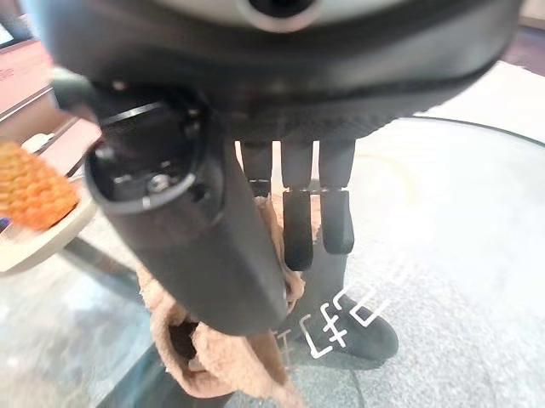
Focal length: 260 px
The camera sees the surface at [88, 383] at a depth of 0.20 meters.
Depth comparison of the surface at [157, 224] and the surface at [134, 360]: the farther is the surface at [134, 360].
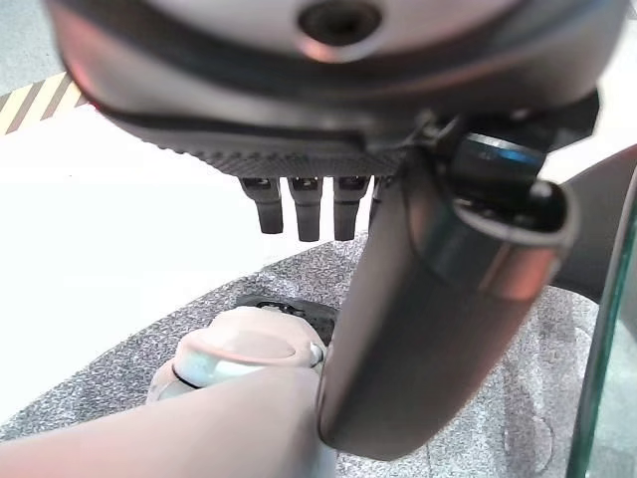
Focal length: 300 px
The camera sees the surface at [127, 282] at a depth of 0.48 meters.
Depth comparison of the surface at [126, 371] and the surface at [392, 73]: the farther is the surface at [126, 371].
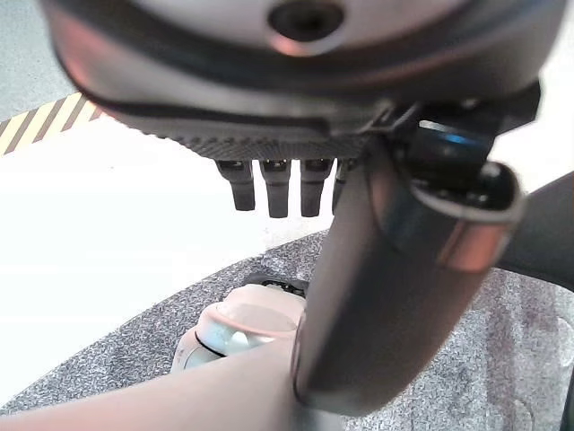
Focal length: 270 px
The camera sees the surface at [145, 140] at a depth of 0.55 meters.
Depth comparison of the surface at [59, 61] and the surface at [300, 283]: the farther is the surface at [300, 283].
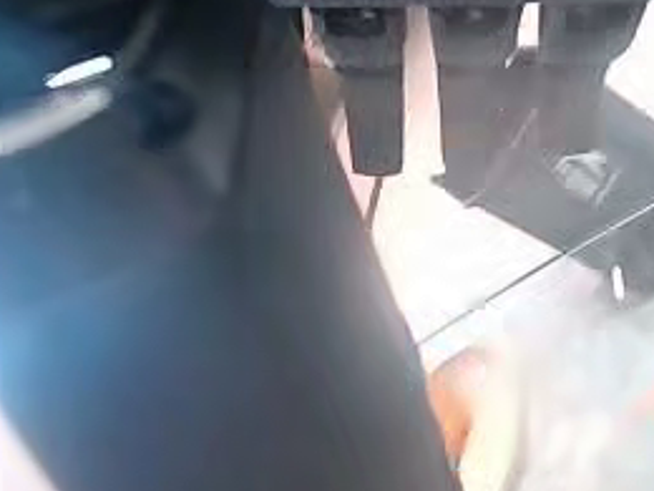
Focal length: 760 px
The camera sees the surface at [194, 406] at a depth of 0.07 meters.
